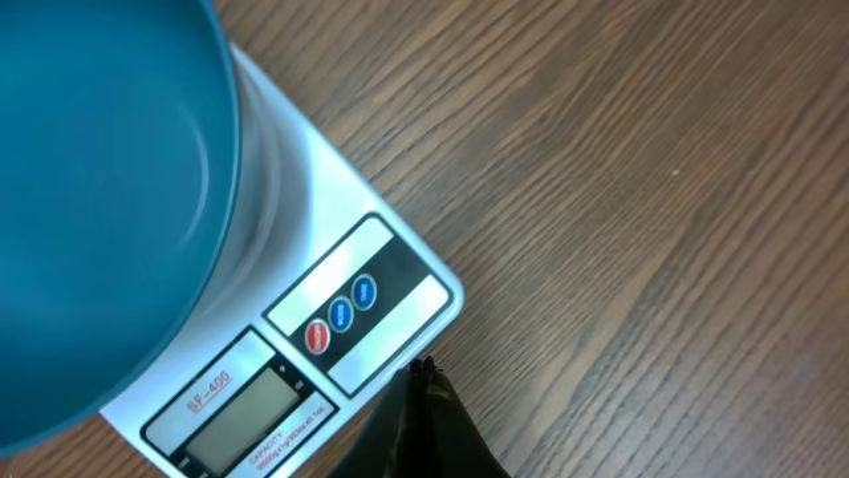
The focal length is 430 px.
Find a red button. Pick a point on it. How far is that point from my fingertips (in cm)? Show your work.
Where the fingertips would meet: pixel (421, 392), depth ≈ 9.5 cm
Red button: pixel (316, 337), depth ≈ 19.1 cm
Ahead = object depth - fingertip depth = 19.1 - 9.5 = 9.6 cm
Right of the fingertips ≈ -4.8 cm
Down from the fingertips ≈ 1.0 cm
Straight-line distance = √(ahead² + right² + down²) = √(9.6² + (-4.8)² + 1.0²) = 10.8 cm
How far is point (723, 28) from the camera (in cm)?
22.0
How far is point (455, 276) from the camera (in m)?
0.21
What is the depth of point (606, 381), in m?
0.21
